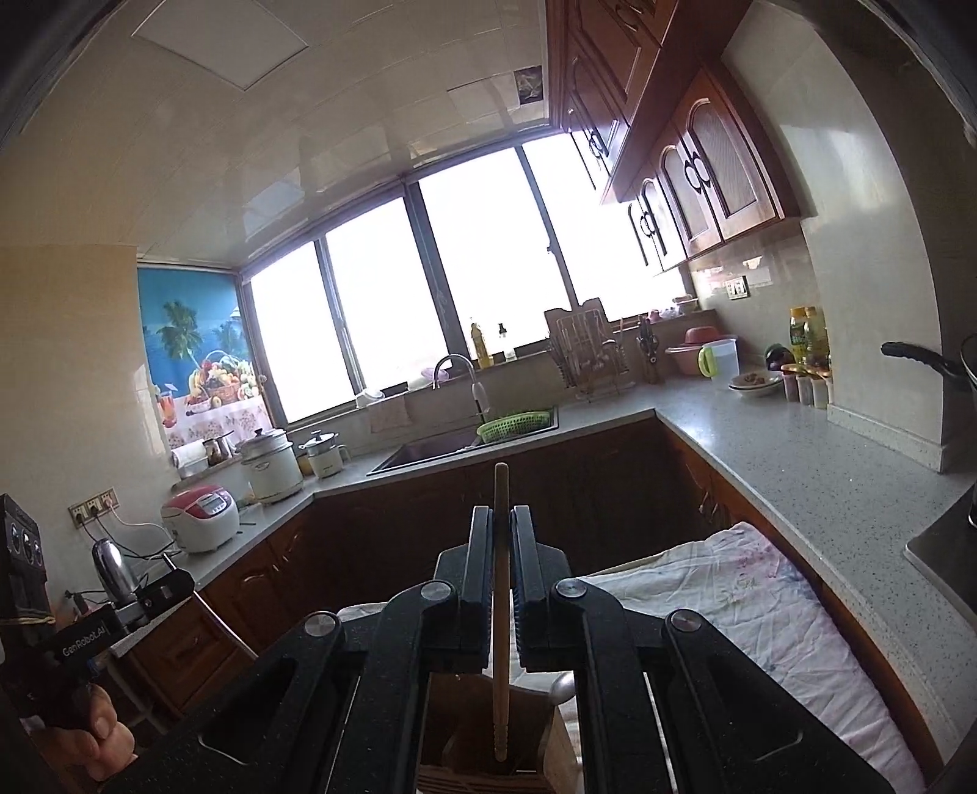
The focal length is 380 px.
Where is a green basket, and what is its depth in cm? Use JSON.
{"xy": [513, 426], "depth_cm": 136.3}
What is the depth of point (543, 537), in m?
1.346
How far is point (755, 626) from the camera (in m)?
0.299
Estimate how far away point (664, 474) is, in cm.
122.1
